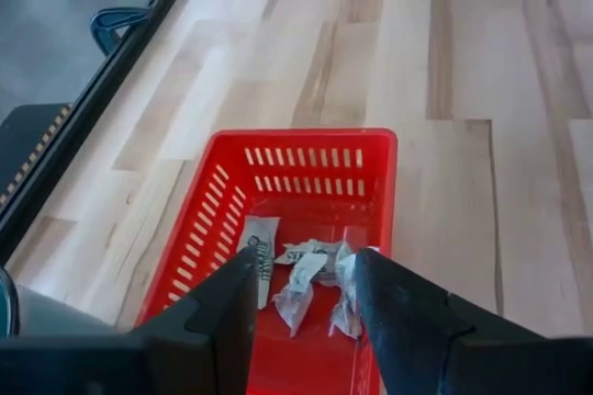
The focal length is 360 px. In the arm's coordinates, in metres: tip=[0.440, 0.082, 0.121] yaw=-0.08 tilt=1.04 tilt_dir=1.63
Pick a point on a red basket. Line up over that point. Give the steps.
Red basket: pixel (310, 176)
Where the gripper would land: (342, 356)
Gap right in the picture ≈ -0.005 m
Gap up in the picture ≈ 0.104 m
Picture right, in the arm's axes = (cos(yaw), sin(yaw)) = (cos(-0.08), sin(-0.08)) = (0.997, -0.080)
Picture up, in the arm's axes = (-sin(yaw), cos(yaw)) = (0.080, 0.997)
Move = gap right × picture right + gap up × picture up = -0.005 × (0.997, -0.080) + 0.104 × (0.080, 0.997) = (0.003, 0.104) m
Goal = tip + move = (0.440, 0.082) + (0.003, 0.104) = (0.443, 0.186) m
Distance to move = √(0.003² + 0.104²) = 0.104 m
Lined up before moving (within 0.02 m)? 0.104 ≥ 0.02, so no
